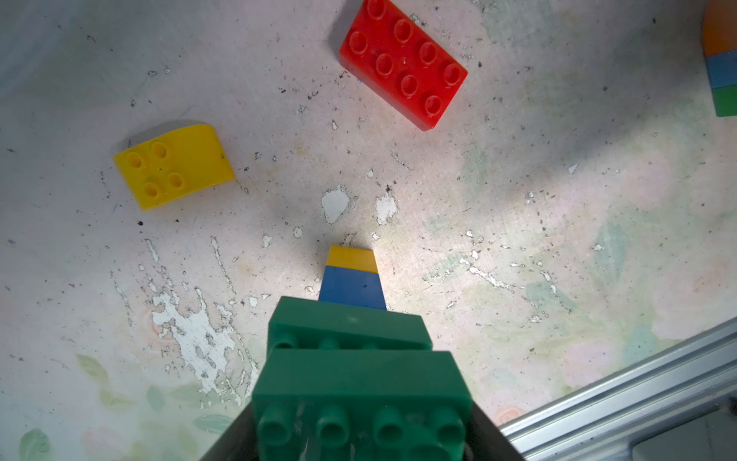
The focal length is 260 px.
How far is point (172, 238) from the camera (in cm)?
18.0
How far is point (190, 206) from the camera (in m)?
0.174
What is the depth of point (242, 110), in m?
0.157
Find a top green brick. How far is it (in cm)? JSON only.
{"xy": [359, 383], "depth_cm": 6.6}
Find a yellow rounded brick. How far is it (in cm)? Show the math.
Location: (173, 166)
Opposite edges: (126, 182), (222, 147)
Size in the image = sqrt((222 - 126)^2 + (182 - 147)^2) = 102 px
Actual size ≈ 5.8 cm
Depth = focal length * actual size / size in the image = 260 * 5.8 / 102 = 14.8 cm
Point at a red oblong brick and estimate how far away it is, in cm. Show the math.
Location: (402, 64)
Opposite edges: (353, 22), (450, 102)
Size in the image = sqrt((450 - 353)^2 + (102 - 22)^2) = 126 px
Actual size ≈ 6.3 cm
Depth = focal length * actual size / size in the image = 260 * 6.3 / 126 = 13.0 cm
